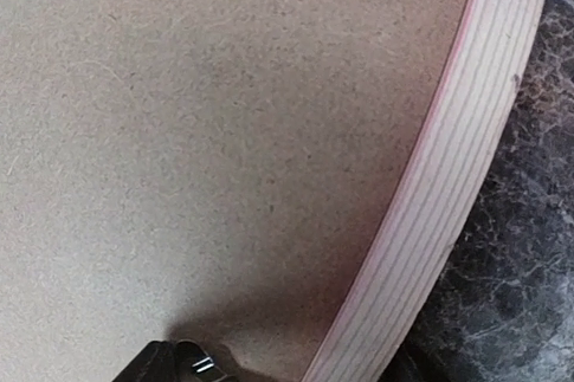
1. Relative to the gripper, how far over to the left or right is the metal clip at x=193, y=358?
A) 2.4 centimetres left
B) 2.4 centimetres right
A) 2.4 centimetres left
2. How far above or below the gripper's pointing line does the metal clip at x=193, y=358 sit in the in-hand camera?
0.6 centimetres down
